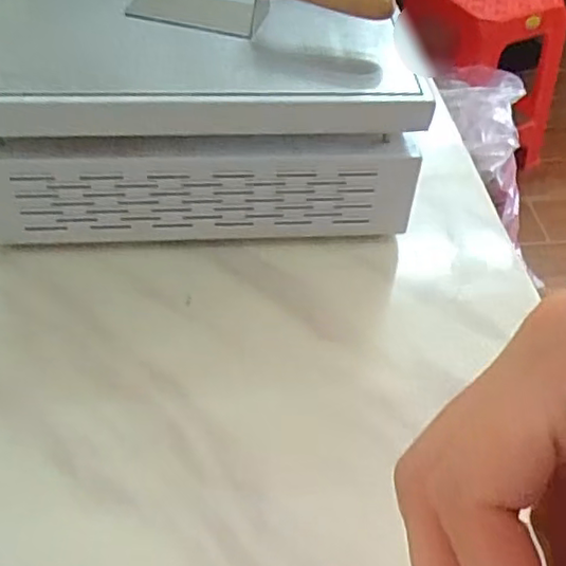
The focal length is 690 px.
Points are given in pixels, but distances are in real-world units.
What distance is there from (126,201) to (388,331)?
20.9cm

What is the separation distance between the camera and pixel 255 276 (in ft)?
1.728

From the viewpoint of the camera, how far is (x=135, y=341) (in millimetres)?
484

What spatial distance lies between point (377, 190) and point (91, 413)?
0.245 m

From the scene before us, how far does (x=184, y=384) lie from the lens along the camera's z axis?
0.465 metres

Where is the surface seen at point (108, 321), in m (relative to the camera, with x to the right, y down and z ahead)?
(-0.120, 0.025, 0.495)

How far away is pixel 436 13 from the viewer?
4.397ft

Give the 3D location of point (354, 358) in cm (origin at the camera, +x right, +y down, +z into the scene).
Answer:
(5.0, 5.1, 48.3)

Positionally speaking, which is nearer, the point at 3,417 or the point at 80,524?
the point at 80,524

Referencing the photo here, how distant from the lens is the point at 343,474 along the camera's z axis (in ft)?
1.392

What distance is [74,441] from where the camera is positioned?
441 mm

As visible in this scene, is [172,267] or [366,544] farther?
[172,267]

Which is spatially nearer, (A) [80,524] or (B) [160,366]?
(A) [80,524]

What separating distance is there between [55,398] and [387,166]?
26.9cm

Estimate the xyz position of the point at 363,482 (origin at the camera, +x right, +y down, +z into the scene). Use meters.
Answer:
(0.048, 0.117, 0.420)

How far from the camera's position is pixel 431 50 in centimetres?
134.9

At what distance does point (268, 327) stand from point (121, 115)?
0.580 feet

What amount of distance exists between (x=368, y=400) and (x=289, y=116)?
19.4 cm

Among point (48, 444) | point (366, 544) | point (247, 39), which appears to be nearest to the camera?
point (366, 544)

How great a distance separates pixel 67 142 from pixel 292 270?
18.7 centimetres

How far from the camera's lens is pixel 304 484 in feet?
1.380

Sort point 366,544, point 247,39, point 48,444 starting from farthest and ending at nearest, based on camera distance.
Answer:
point 247,39 → point 48,444 → point 366,544

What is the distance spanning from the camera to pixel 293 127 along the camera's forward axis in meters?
0.455
